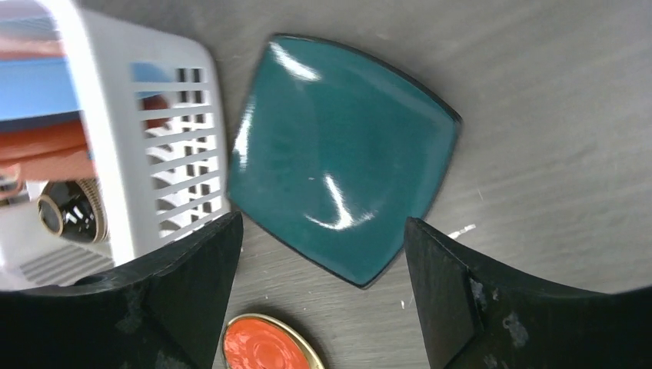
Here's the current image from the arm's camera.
**Relative to where the hand is now, is the teal plate at column 341, row 154 left or right? Use a full sentence.**
Aligning the TCP with the teal plate at column 341, row 154 requires a shift to the right.

**the depth at the teal plate at column 341, row 154? Round it. Use a full sentence.**
The image puts the teal plate at column 341, row 154 at a depth of 11 in.

